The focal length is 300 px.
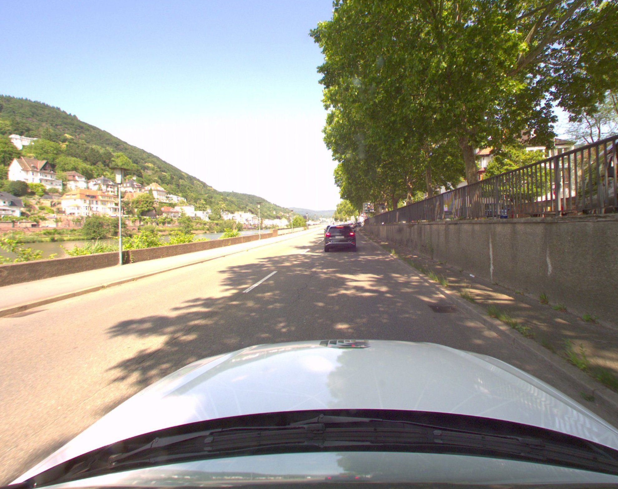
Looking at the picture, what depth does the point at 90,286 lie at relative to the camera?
912 cm

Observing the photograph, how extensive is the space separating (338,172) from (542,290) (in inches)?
1961

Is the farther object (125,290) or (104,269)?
(104,269)

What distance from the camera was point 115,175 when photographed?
13.8 meters

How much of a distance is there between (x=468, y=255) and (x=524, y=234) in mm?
2679

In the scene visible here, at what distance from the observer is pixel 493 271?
6519 millimetres

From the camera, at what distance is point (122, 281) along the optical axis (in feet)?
33.0

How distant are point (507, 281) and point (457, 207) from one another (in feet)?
11.9

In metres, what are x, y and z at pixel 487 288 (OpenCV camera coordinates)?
(3.79, 0.91, 6.09)

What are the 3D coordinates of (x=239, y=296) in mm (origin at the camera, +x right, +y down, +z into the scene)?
(-1442, 1086, 6779)

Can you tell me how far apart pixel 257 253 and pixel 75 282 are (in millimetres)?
8878

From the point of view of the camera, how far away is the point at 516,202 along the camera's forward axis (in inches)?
226

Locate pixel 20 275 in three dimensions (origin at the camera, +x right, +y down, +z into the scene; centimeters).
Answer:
(-863, 86, 1023)

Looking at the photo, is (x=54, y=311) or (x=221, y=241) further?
(x=221, y=241)

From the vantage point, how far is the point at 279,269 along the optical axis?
424 inches

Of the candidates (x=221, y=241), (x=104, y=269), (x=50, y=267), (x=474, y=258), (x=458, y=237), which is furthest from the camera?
(x=221, y=241)

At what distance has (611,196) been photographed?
349 centimetres

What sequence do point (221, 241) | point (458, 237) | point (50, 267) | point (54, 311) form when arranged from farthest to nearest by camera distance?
point (221, 241) → point (50, 267) → point (458, 237) → point (54, 311)

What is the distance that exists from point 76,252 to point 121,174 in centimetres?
393

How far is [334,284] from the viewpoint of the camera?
25.6 feet

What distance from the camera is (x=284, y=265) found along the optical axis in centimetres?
1187

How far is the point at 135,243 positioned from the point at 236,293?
1248cm

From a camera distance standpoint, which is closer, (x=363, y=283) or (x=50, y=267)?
(x=363, y=283)
